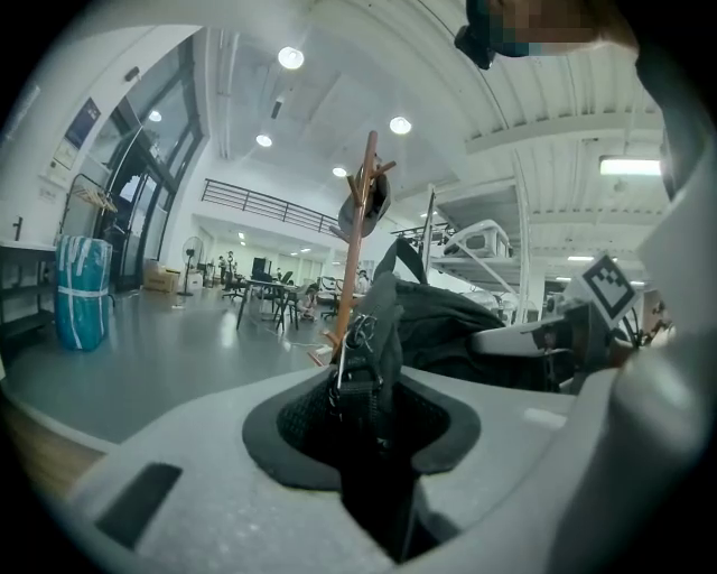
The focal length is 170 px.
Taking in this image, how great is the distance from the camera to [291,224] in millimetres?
5604

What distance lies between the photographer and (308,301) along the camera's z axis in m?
3.53

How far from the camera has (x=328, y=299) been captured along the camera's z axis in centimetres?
546.0

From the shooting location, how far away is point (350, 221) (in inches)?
18.59

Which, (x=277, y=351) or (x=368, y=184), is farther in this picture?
(x=277, y=351)

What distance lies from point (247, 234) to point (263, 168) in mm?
2382

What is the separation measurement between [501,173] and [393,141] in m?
3.68

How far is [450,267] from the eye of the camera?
1.14 meters

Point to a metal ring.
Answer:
(355,340)

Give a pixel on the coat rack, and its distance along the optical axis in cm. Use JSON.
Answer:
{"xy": [356, 242], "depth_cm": 45.7}

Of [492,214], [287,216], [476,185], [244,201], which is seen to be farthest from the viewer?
[287,216]

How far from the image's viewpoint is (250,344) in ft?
5.89

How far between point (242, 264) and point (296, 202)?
2.86m

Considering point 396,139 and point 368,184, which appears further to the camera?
point 396,139

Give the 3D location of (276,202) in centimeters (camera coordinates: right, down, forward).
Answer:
(-285.1, -279.8, 520.0)

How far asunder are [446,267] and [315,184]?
20.962ft

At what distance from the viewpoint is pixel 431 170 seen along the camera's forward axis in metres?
4.78

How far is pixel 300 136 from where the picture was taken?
393.1 centimetres

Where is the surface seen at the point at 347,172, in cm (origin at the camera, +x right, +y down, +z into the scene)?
(-39.3, -412.8, 562.2)
